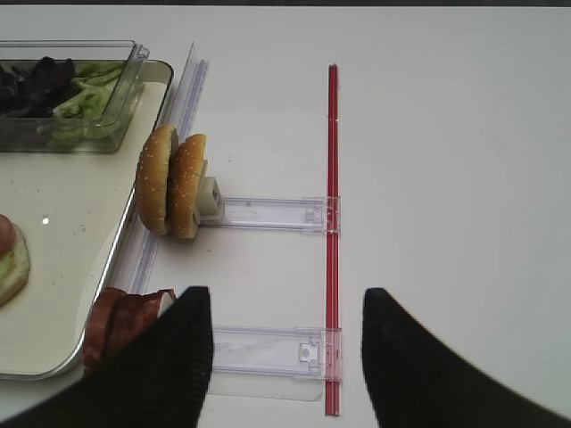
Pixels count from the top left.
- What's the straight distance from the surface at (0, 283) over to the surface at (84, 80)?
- 249 millimetres
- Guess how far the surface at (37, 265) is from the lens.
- 381 millimetres
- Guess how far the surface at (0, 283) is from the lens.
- 353 millimetres
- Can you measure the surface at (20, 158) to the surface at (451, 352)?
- 491 millimetres
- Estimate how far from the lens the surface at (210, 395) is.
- 316 millimetres
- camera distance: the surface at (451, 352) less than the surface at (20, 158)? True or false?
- True
